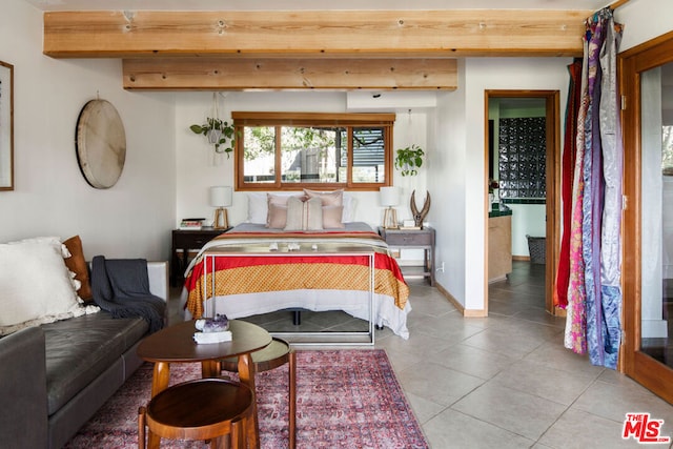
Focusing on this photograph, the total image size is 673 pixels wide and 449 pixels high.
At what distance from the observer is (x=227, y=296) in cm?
368

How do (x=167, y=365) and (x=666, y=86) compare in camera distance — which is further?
(x=666, y=86)

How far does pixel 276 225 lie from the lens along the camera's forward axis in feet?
17.4

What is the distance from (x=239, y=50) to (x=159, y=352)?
2.28m

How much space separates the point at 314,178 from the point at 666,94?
14.0 ft

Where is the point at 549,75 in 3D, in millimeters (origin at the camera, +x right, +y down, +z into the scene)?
(1925, -1350, 4172)

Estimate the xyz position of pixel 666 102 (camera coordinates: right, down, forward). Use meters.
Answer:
(1.90, -0.70, 2.66)

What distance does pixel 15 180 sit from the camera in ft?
10.1

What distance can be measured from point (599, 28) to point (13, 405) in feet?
12.0

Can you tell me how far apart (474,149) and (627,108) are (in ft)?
4.88

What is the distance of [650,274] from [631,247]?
19 cm

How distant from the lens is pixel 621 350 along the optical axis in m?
2.94

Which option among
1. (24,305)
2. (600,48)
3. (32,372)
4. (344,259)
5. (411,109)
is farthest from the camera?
(411,109)

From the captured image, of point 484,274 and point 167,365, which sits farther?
point 484,274

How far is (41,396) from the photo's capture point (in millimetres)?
1715

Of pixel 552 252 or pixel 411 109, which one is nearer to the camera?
pixel 552 252

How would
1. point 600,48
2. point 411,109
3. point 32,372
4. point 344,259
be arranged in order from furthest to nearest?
1. point 411,109
2. point 344,259
3. point 600,48
4. point 32,372

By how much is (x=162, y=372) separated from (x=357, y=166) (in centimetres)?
477

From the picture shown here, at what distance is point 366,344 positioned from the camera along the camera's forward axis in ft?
11.3

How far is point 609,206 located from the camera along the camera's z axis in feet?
9.37

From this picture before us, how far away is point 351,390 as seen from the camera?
8.68ft

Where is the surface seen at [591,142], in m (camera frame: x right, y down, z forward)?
(1.63, -0.52, 2.95)

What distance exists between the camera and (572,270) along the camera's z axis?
312cm
